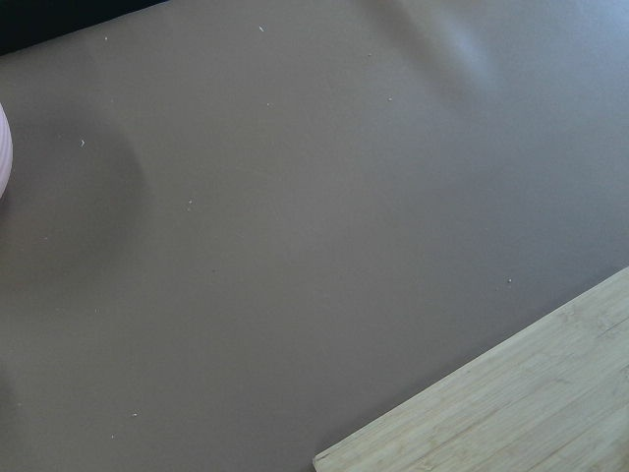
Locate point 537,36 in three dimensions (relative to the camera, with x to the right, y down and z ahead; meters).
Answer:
(0.244, -0.221, 0.500)

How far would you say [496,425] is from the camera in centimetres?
35.8

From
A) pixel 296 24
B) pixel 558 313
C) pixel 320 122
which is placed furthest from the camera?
pixel 296 24

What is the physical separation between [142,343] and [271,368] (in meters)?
0.108

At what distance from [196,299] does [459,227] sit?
0.805ft

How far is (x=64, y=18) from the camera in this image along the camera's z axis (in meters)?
0.460

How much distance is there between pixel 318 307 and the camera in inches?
15.48

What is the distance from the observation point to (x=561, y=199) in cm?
43.8

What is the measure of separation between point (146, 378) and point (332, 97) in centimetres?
31.1

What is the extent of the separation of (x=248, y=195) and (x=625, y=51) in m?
0.444

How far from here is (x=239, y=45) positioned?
0.477 m

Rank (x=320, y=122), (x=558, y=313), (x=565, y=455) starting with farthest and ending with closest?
(x=320, y=122) → (x=558, y=313) → (x=565, y=455)

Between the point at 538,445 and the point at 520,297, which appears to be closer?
the point at 538,445

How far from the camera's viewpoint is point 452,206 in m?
0.430

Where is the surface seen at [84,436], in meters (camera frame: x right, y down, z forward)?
(-0.179, 0.153, 0.353)

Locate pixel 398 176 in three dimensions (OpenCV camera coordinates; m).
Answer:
(0.080, -0.059, 0.437)

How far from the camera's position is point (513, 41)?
496mm

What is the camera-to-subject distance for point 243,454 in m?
0.354

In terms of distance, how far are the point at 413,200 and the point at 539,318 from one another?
0.151m

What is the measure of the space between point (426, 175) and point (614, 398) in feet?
0.805

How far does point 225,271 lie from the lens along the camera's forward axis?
0.399 m

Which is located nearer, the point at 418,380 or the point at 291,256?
the point at 418,380

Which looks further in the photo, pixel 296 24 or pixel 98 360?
pixel 296 24
